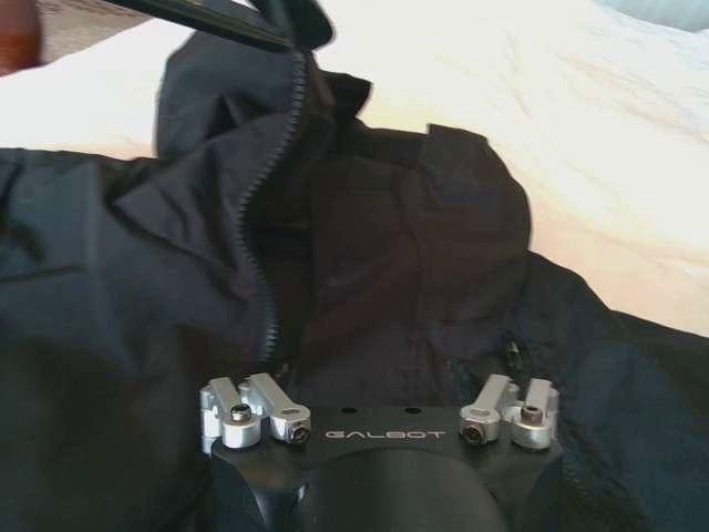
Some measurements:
range to point [284, 41]: 20.0 cm
depth reading for point [185, 488]: 18.0 cm
point [639, 225] to point [435, 201] depth separation: 11.3 cm
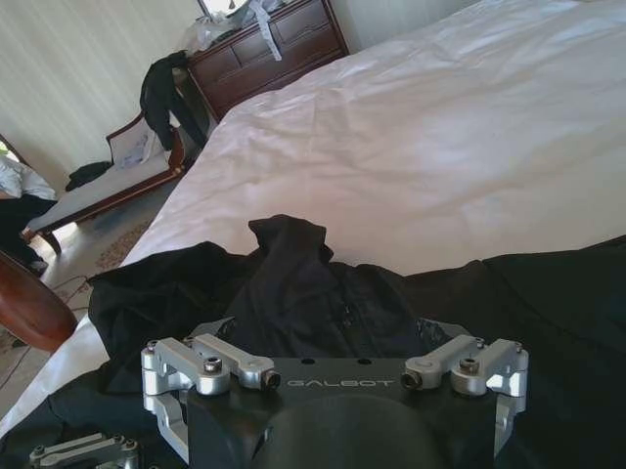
range to point [247, 86]: 294.2 cm
depth reading for point [295, 70]: 287.0 cm
point [209, 159] to point [177, 314] depth separation: 71.3 cm
